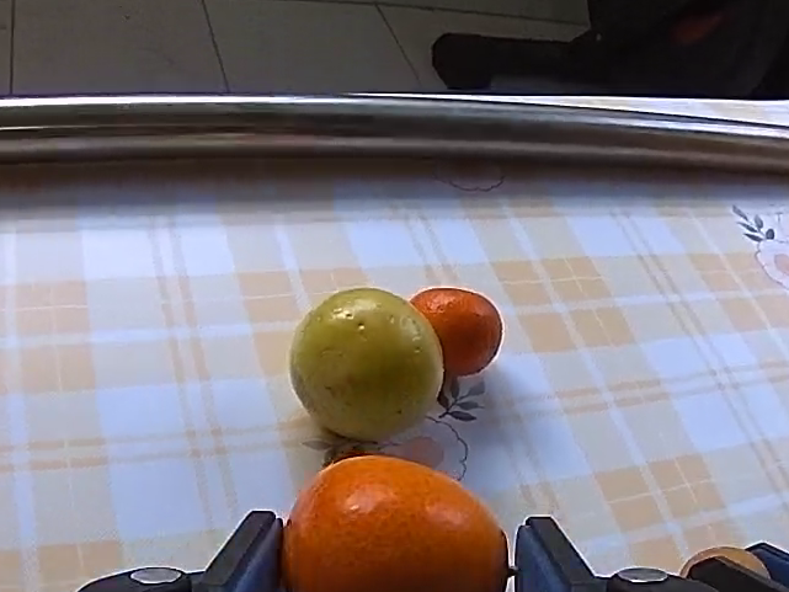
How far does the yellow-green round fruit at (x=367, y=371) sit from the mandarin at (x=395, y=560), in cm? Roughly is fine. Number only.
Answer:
15
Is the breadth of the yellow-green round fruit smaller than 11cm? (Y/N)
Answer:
Y.
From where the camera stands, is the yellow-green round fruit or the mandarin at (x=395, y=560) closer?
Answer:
mandarin
